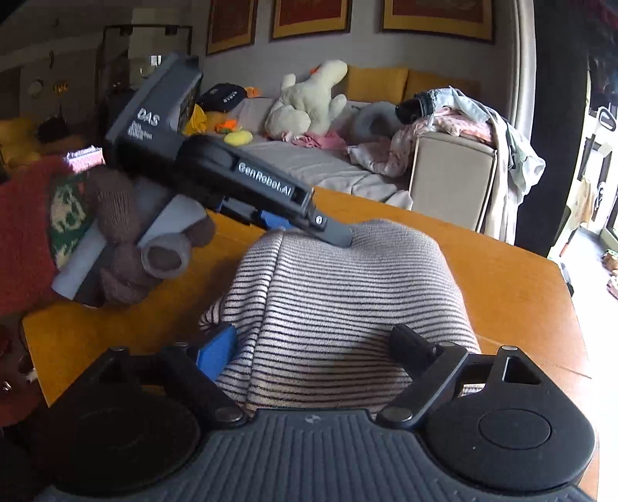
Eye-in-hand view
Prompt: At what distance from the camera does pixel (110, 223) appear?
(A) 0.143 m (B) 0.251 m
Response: A

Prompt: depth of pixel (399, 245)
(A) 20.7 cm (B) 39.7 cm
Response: A

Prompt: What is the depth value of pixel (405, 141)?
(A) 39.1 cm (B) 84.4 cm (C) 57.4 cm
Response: B

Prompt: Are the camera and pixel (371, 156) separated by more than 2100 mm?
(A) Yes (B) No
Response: B

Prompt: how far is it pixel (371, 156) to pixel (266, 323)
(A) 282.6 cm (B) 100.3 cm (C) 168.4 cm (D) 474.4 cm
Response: B

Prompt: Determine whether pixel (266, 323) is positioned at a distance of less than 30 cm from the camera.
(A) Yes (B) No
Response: A

